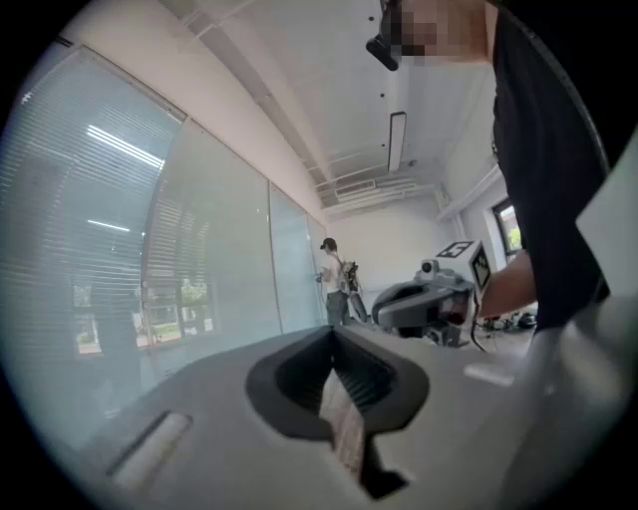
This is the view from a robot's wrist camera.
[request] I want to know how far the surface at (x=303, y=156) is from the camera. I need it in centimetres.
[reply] around 253.7 cm
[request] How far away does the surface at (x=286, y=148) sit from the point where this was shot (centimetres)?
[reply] around 216.6 cm
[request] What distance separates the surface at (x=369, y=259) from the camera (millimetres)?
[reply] around 3195 mm
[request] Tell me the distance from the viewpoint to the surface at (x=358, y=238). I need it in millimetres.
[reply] around 3357 mm
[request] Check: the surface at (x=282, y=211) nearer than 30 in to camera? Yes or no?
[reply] no
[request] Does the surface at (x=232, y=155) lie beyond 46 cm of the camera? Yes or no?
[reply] yes
